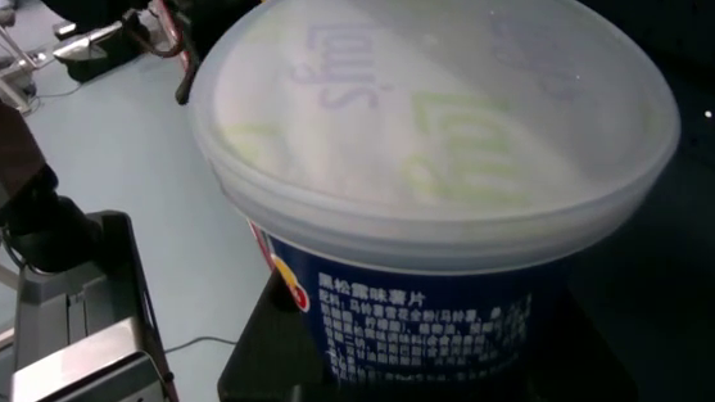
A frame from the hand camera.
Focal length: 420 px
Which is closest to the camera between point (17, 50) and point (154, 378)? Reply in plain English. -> Point (154, 378), it seems.
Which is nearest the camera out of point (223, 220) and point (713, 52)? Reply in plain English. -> Point (713, 52) is the nearer one.
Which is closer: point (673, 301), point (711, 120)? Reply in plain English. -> It's point (673, 301).
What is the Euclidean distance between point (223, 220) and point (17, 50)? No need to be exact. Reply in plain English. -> Around 2321 millimeters, point to point.
